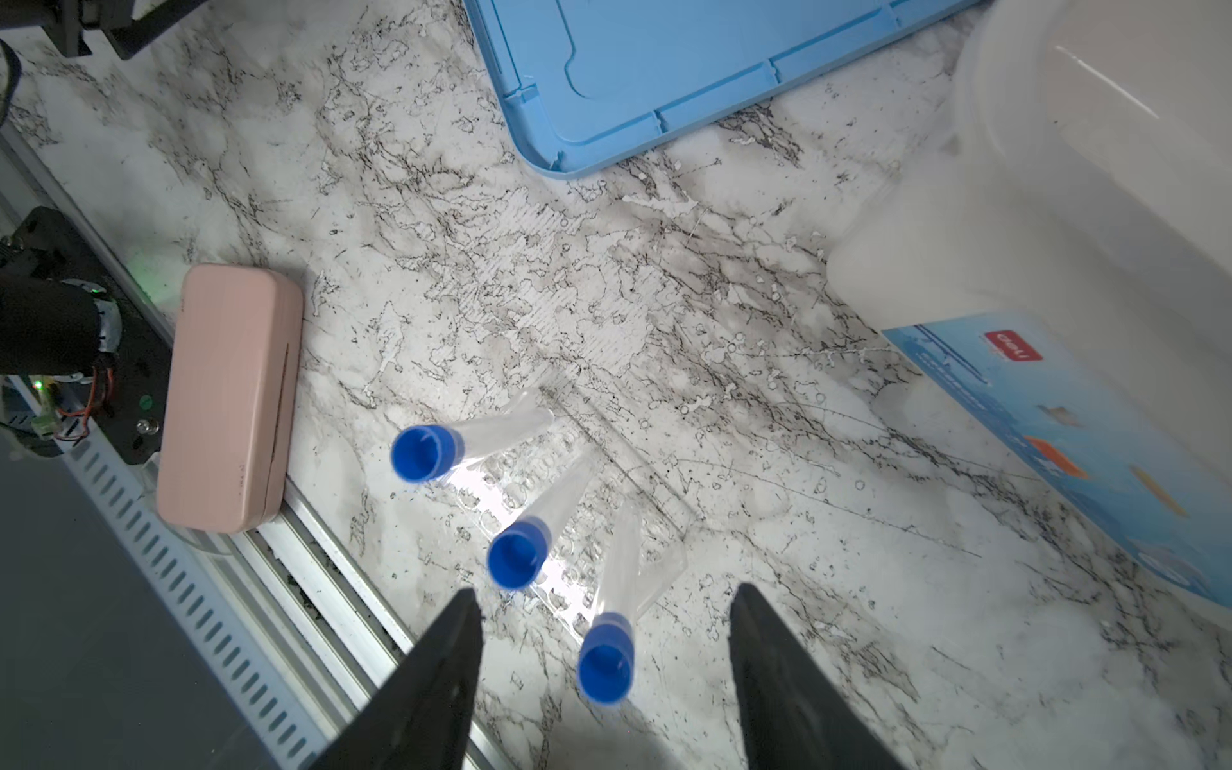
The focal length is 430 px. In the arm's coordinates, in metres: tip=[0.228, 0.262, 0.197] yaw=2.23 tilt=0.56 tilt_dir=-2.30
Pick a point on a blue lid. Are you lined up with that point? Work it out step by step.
Blue lid: pixel (425, 450)
Spot straight below the gripper: (626, 477)
Offset right in the picture ≈ -0.052 m
Offset up in the picture ≈ 0.031 m
Picture right, in the arm's axes = (cos(yaw), sin(yaw)) = (cos(2.23), sin(2.23)) = (-0.612, 0.790)
Picture up, in the arm's axes = (-sin(yaw), cos(yaw)) = (-0.790, -0.612)
Move = offset right * picture right + offset up * picture up = -0.052 * (-0.612, 0.790) + 0.031 * (-0.790, -0.612) = (0.007, -0.060) m
Target = tip + move = (0.228, 0.262) + (0.007, -0.060) = (0.235, 0.202) m
Distance to move = sqrt(0.007^2 + (-0.060)^2) = 0.060 m
Lined up (within 0.02 m)? 0.060 >= 0.02, so no
